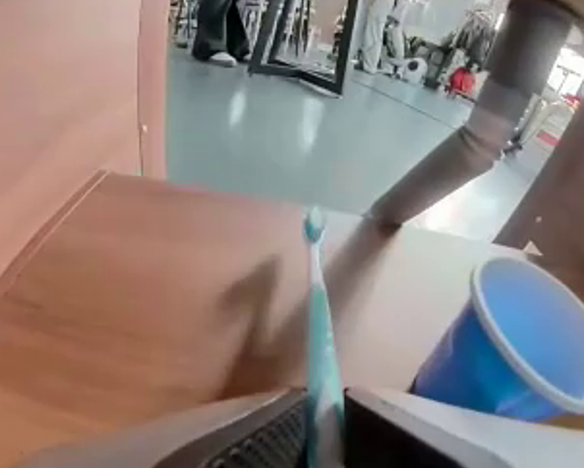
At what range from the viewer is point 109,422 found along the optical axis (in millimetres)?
100

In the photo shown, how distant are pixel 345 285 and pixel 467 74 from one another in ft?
15.301

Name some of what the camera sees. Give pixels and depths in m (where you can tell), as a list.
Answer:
- blue cup (536, 341): 0.105 m
- wooden shelf (91, 321): 0.134 m
- teal-and-white toothbrush (323, 341)
- grey drain pipe (486, 136): 0.152 m

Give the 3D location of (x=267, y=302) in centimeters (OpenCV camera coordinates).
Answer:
(-1.4, 4.0, 16.7)

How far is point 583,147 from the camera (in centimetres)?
28.2

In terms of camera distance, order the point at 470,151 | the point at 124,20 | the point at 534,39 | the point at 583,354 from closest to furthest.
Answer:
the point at 583,354 → the point at 534,39 → the point at 470,151 → the point at 124,20

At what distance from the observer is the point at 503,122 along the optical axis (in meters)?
0.142

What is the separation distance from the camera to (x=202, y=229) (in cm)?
20.6

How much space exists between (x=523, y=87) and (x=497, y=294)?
0.388 ft

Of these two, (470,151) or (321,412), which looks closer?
(321,412)

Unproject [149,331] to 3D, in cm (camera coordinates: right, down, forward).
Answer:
(-7.3, 4.9, 13.8)

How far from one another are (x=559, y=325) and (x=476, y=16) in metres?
4.940

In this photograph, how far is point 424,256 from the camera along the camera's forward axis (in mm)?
233

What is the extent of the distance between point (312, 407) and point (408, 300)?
11.9 centimetres

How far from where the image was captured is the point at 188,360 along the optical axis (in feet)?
0.430

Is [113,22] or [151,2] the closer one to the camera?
[113,22]

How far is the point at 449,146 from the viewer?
179mm

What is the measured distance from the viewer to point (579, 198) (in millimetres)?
285
